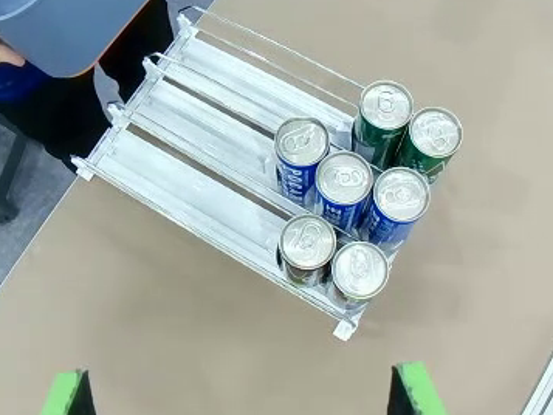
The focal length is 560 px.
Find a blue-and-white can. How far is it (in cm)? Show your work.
Location: (400, 198)
Endpoints: (371, 194), (416, 220)
Size in the image = √((416 - 371)² + (220 - 194)²) = 52 px
True size ≈ 4.6 cm
Depth = focal length · true size / size in the image = 560 · 4.6 / 52 = 49.5 cm
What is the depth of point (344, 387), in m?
0.577
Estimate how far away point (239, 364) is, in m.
0.595
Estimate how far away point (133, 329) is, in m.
0.618
